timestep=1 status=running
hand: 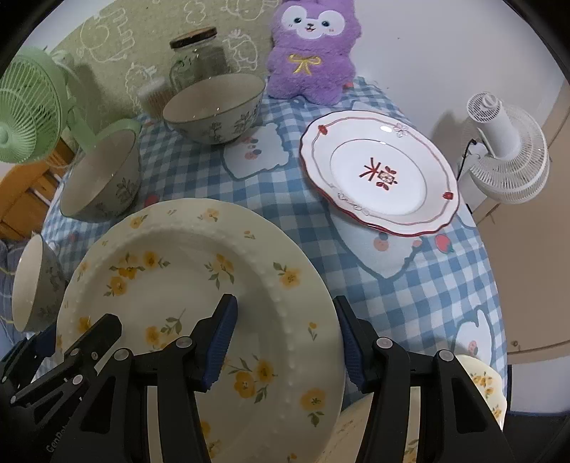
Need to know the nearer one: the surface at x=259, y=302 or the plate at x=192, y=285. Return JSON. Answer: {"answer": "surface at x=259, y=302"}
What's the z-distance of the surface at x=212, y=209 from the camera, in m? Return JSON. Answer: {"answer_m": 0.136}
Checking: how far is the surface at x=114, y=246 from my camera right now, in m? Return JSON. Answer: {"answer_m": 0.128}
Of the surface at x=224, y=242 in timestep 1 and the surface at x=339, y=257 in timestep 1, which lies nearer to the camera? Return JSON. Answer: {"answer": "surface at x=224, y=242 in timestep 1"}
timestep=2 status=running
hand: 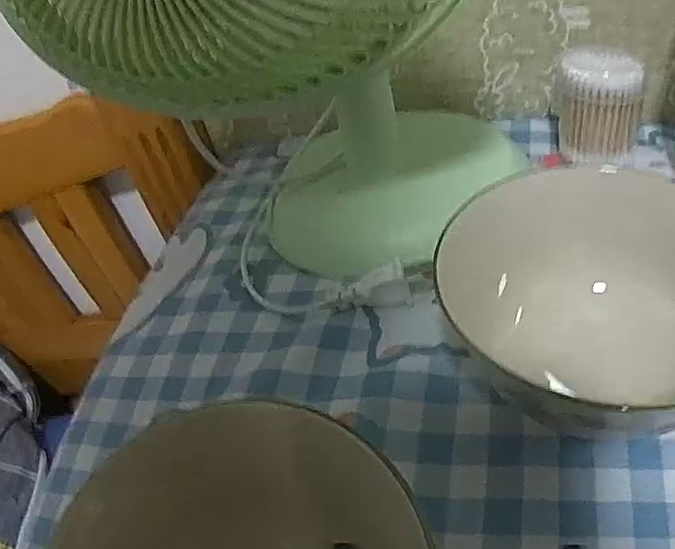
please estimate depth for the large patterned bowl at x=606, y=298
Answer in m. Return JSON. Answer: {"answer_m": 0.208}
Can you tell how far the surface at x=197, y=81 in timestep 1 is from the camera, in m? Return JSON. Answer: {"answer_m": 0.238}
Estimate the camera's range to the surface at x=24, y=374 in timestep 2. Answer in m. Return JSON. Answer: {"answer_m": 0.743}
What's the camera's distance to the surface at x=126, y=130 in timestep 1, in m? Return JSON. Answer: {"answer_m": 0.187}
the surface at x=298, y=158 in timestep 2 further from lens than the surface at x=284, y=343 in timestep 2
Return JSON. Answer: {"answer": true}
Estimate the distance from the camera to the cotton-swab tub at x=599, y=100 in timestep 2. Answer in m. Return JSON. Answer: {"answer_m": 0.298}
